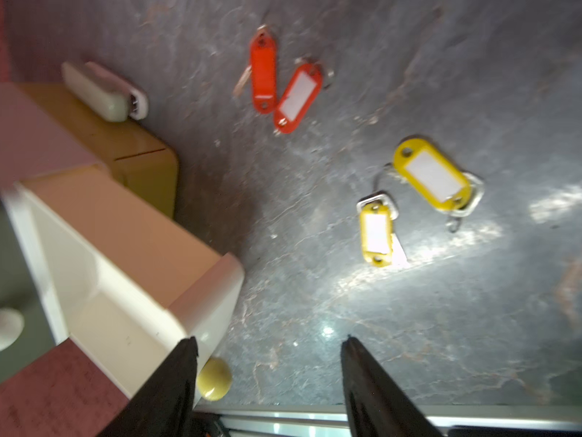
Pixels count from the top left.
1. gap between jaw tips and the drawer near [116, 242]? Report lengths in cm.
12.5
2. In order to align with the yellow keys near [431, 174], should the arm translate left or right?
right
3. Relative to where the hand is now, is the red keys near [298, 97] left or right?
right
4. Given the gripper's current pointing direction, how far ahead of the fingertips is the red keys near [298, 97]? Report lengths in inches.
5.2
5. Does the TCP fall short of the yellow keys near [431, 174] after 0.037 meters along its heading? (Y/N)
Y
